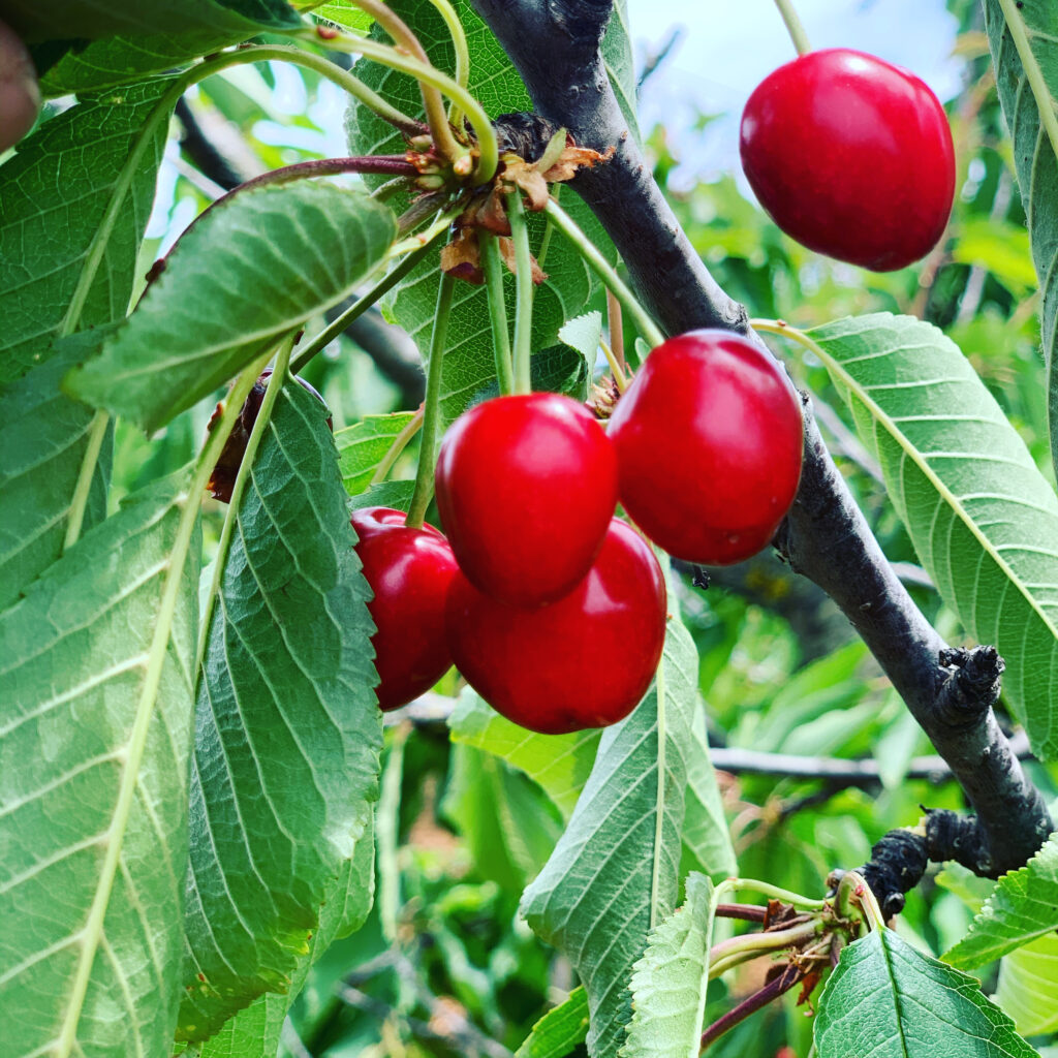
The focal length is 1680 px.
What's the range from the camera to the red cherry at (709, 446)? Depth: 14 centimetres.
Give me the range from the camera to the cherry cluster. The depth is 14 centimetres.
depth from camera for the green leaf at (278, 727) It's about 17 centimetres away.
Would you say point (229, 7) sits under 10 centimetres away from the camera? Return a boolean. False
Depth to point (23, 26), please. 15 centimetres, roughly.
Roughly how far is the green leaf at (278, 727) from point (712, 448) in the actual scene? Looks like 5 centimetres.
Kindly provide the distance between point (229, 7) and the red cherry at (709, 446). ~6 centimetres
